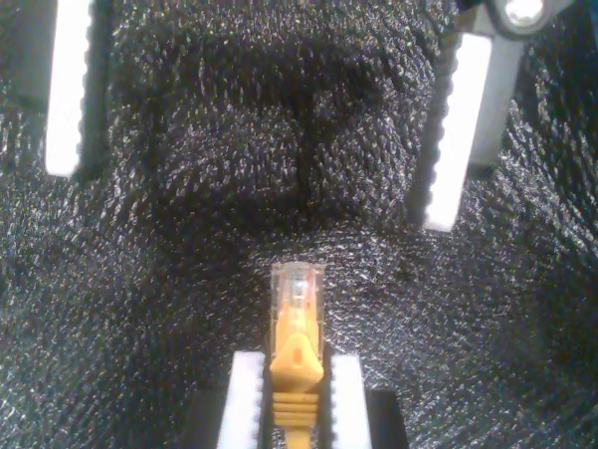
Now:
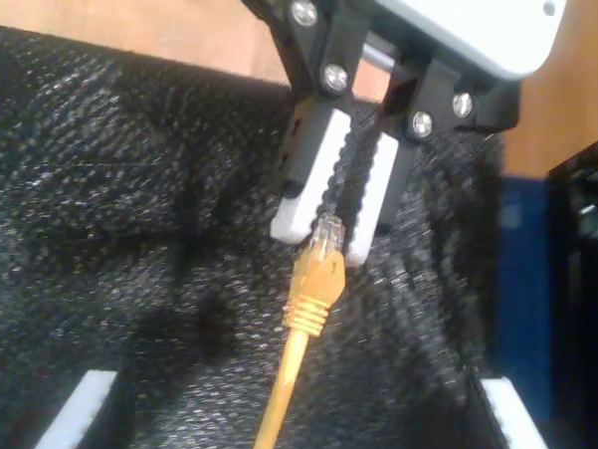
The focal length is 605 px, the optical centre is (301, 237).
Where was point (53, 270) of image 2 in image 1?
[110, 230]
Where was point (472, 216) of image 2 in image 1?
[560, 35]
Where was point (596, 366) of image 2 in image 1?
out of view
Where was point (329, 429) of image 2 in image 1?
[449, 321]
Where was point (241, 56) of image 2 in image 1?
out of view
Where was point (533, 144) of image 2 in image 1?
out of view
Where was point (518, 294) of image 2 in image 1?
out of view
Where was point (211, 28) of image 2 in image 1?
out of view
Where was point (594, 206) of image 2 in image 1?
out of view
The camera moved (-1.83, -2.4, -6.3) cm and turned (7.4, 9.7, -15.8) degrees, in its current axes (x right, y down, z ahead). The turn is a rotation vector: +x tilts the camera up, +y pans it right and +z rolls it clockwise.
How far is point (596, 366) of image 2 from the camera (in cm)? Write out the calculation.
In image 1: out of view, so can't triangulate
Depth by eye ≈ 57.7 cm
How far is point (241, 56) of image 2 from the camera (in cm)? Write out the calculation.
In image 1: out of view, so can't triangulate
Depth by eye ≈ 67.4 cm
